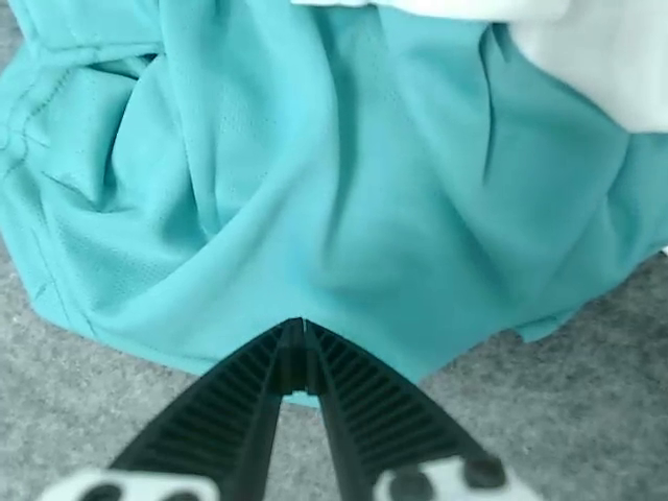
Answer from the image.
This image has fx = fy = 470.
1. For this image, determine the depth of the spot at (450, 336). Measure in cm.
13.6 cm
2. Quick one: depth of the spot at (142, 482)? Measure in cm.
7.1 cm
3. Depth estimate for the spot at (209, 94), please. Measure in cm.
12.6 cm
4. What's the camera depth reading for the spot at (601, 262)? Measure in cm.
12.5 cm
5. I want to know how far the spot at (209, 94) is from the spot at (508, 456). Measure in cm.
14.6 cm
